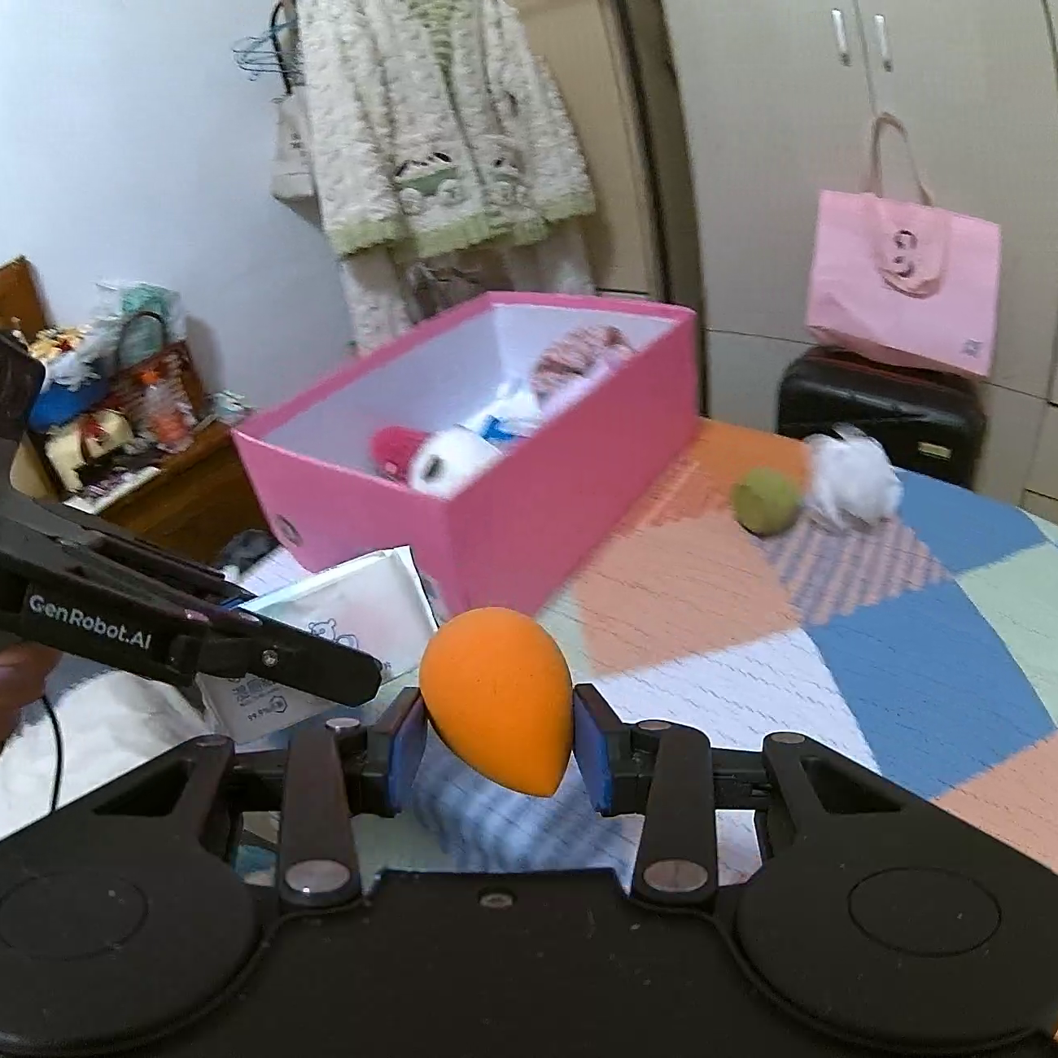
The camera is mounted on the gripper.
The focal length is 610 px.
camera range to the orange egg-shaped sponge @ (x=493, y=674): 5.3 inches.
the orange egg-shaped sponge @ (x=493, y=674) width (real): 1.3 inches.
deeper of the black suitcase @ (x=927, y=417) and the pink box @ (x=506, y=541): The black suitcase.
